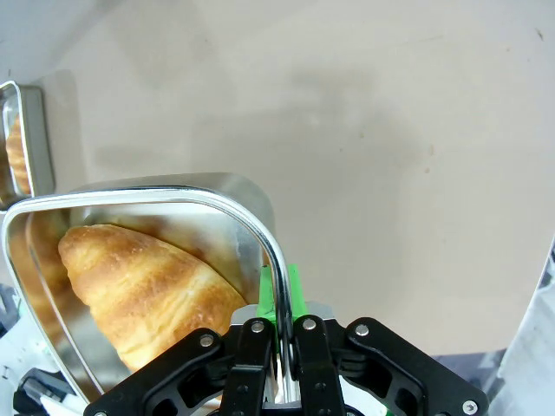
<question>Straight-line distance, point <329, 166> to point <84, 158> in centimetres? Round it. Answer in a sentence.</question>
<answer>I get 31 centimeters.</answer>
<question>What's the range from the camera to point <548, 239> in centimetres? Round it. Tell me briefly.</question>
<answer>Somewhere near 32 centimeters.</answer>
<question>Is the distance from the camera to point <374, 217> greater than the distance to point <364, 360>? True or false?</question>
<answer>true</answer>
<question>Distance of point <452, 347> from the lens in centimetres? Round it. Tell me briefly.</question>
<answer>Around 39 centimeters.</answer>
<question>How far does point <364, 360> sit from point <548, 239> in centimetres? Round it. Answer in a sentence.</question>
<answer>That's roughly 41 centimeters.</answer>
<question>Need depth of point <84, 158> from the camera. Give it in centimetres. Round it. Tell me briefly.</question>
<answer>Close to 36 centimeters.</answer>
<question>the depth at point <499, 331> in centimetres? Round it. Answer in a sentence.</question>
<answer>Point <499, 331> sits about 37 centimeters away.</answer>
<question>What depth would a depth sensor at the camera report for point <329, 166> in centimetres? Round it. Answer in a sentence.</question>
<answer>Point <329, 166> sits about 33 centimeters away.</answer>
